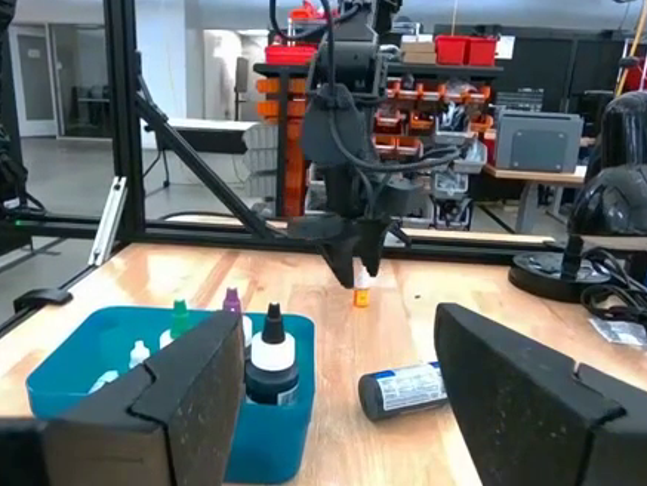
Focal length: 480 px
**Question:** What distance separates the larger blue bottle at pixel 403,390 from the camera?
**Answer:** The depth is 38.5 cm.

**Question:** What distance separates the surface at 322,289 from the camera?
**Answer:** The depth is 64.5 cm.

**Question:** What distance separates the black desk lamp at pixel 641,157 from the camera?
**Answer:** The depth is 52.5 cm.

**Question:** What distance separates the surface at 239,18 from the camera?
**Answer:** The depth is 465.8 cm.

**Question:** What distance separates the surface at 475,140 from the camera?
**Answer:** The depth is 231.6 cm.

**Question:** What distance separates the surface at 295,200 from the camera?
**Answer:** The depth is 287.2 cm.

